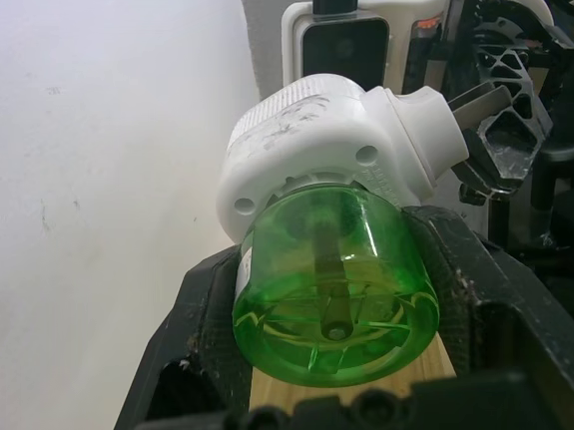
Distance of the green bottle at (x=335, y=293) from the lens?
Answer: That's 8 cm.
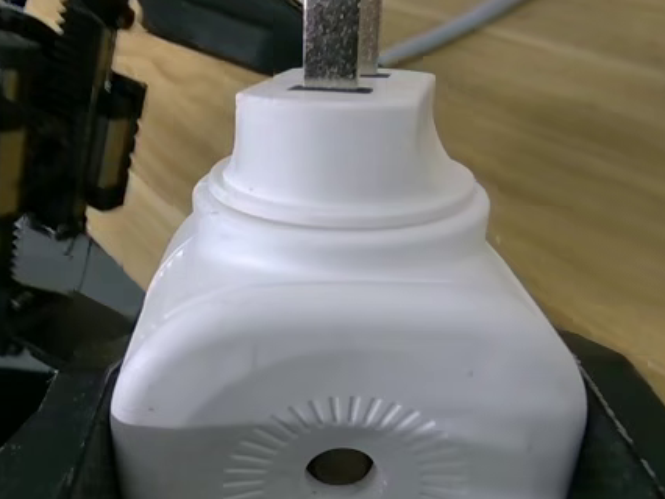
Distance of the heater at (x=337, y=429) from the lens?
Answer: That's 7 cm.
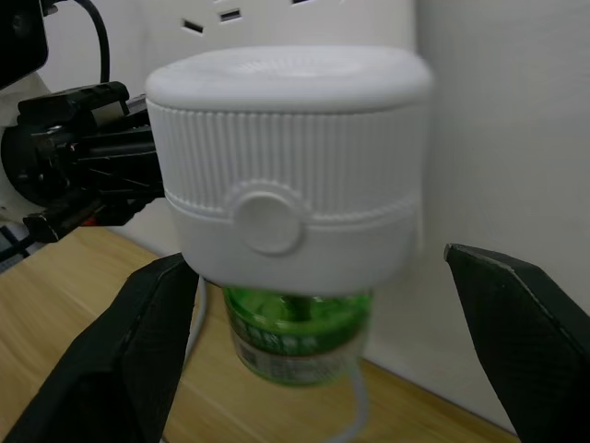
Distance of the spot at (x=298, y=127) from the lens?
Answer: That's 6 cm.
